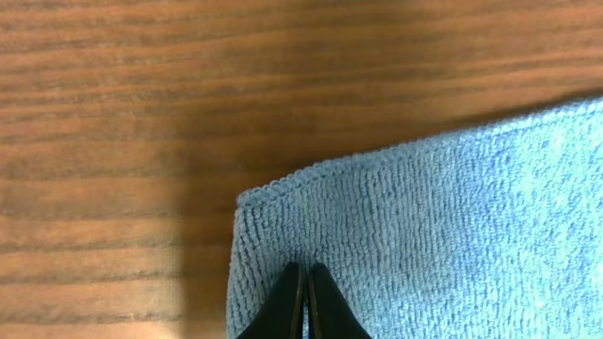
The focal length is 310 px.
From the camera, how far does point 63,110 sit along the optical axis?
0.09m

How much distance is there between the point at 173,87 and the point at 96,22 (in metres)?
0.03

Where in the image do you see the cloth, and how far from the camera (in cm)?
(425, 234), 9.6 cm

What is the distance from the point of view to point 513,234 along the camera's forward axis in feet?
0.32

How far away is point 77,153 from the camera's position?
9.0 cm

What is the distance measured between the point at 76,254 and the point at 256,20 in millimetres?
89

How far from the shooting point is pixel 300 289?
0.08 m

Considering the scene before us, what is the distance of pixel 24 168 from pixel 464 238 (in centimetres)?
13.5

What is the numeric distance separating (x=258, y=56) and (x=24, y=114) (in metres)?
0.07

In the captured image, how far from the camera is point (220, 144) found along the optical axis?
93 mm

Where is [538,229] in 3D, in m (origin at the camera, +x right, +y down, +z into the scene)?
(0.076, 0.019, 0.098)

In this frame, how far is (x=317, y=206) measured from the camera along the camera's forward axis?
94 millimetres

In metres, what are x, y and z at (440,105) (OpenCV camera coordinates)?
(0.043, -0.021, 0.097)

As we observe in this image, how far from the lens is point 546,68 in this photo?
0.10 meters

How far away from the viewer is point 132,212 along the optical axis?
0.09 metres
